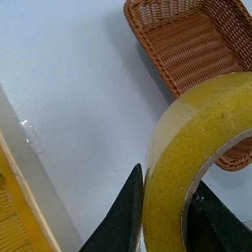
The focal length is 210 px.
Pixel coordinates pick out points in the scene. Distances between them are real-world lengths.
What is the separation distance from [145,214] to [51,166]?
0.947ft

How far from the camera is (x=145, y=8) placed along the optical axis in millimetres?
403

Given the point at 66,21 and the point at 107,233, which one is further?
the point at 66,21

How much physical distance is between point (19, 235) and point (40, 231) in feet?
0.203

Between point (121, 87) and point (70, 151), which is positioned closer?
point (70, 151)

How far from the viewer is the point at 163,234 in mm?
75

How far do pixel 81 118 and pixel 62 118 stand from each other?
0.032 m

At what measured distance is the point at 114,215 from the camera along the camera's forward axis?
6.7 centimetres

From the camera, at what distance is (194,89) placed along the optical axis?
0.096 meters

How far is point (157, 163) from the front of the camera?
0.237ft

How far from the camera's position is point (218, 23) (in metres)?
0.460

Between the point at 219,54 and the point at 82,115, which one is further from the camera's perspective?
the point at 219,54

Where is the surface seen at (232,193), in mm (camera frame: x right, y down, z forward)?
(191, 121, 360)

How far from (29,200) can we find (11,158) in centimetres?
5.6

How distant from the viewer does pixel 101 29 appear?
1.419 feet

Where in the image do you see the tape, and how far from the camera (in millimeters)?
[220, 121], 66 millimeters

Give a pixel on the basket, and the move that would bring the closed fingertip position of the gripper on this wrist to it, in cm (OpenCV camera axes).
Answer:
(198, 47), offset (14.0, -19.1, 33.9)

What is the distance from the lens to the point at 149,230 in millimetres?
75

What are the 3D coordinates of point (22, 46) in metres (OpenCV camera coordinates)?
(-0.187, -0.145, 0.393)
